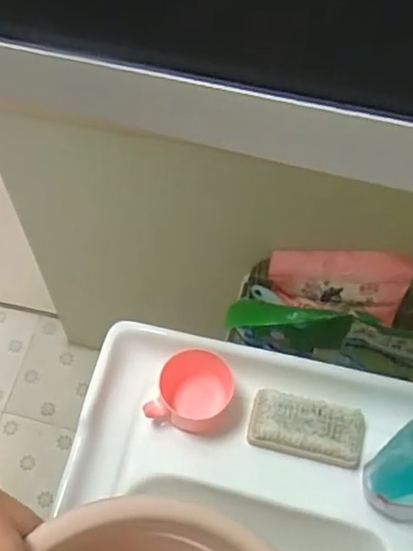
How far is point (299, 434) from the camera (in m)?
0.621
